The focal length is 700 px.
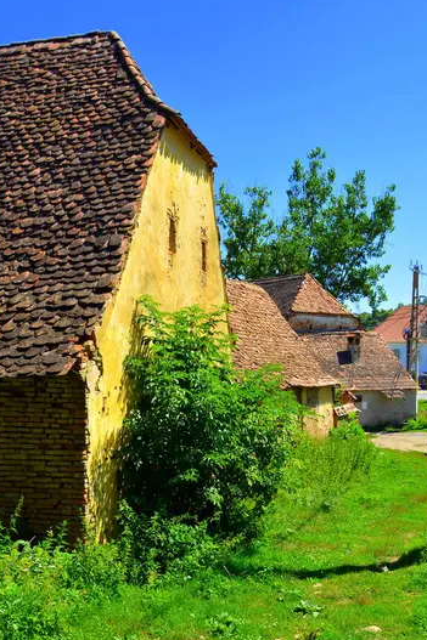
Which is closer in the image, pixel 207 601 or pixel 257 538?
pixel 207 601

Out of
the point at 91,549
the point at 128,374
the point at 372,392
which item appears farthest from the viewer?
the point at 372,392

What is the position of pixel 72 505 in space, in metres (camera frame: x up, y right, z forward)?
(-2.39, -1.81, 8.89)

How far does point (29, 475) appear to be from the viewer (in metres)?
9.06

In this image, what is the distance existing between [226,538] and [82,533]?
8.04ft

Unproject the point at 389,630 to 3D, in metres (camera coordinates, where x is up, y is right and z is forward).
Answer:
(-3.44, 1.95, 7.63)

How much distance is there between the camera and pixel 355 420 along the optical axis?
2730 centimetres

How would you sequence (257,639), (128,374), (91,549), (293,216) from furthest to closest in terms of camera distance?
(293,216) > (128,374) > (91,549) > (257,639)

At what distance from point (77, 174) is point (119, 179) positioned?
897 mm

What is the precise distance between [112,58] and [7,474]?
826cm

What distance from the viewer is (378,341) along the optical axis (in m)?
40.2

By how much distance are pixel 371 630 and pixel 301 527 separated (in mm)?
4583

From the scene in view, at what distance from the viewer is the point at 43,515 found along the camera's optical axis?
9011 mm

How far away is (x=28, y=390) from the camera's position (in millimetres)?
9067

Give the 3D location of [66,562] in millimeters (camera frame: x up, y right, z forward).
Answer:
(-2775, -1679, 7891)

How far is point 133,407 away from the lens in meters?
10.6

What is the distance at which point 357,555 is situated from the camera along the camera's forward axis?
10714mm

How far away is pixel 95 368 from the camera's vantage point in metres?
9.32

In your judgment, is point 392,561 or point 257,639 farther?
point 392,561

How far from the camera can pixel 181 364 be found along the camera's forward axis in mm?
10569

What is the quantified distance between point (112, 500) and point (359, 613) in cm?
362

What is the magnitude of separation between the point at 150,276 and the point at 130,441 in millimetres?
2815

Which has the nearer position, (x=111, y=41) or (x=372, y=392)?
(x=111, y=41)
